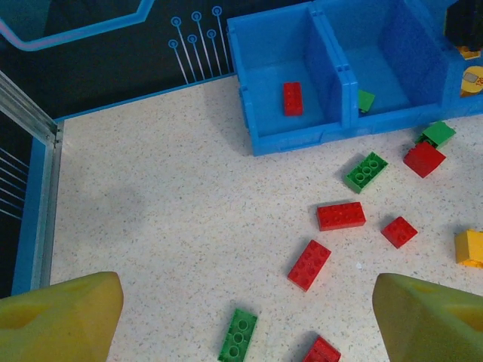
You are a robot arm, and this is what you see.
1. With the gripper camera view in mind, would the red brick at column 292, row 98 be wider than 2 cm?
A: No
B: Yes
B
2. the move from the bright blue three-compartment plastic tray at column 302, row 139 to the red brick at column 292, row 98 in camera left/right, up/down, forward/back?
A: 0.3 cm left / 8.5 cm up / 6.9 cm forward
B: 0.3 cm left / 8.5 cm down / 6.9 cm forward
A
